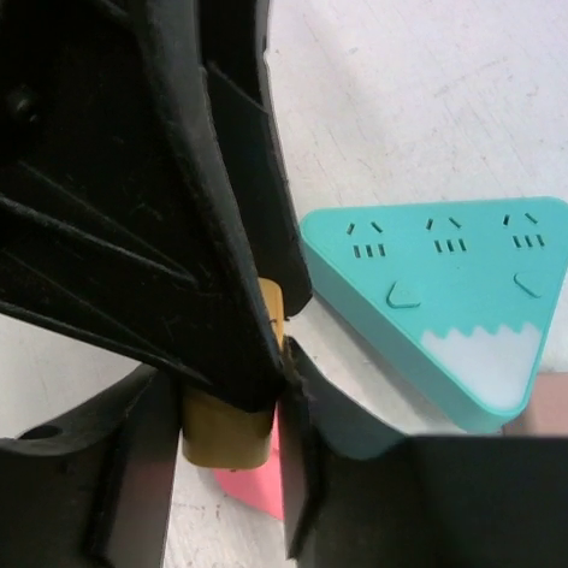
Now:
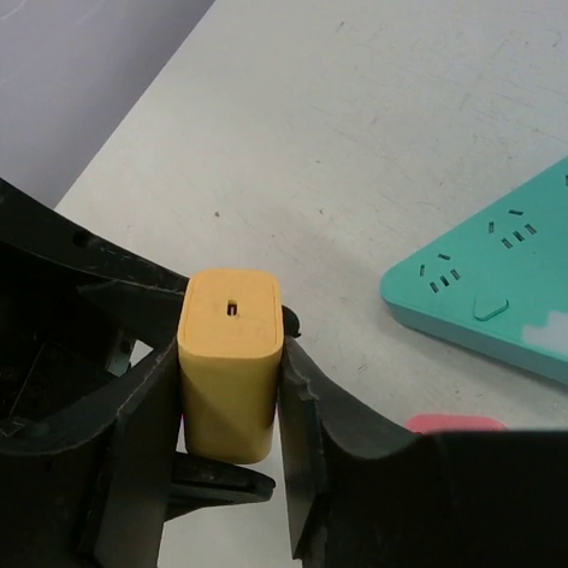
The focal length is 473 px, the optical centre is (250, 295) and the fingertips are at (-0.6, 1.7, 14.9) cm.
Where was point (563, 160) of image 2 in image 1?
[507, 200]
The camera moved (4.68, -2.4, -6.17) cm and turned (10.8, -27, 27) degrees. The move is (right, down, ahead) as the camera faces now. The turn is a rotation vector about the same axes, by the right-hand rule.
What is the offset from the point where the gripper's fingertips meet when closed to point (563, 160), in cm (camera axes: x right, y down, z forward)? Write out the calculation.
In image 1: (507, 200)
Lens distortion: small
With the camera's turn undone = (507, 200) rotated by (-10.8, 27, -27) degrees = (793, 53)
Shift in x = 793 - 563 = 230 px
Pixels from centre = 793 - 250 = 543 px
Depth = (focal length × move right - pixels from centre × move ahead) / shift = (473 × 4.68 - 543 × (-6.17)) / 230 = (2213.64 - (-3350.31)) / 230 = 5563.95 / 230 = 24.2 cm
Right of the camera ≈ 16.3 cm
Down from the camera ≈ -7.0 cm
Offset = (right, down, depth) - fingertips = (16.3, -7.0, 24.2) - (-0.6, 1.7, 14.9) = (16.9, -8.7, 9.3) cm
Between the fingers? no
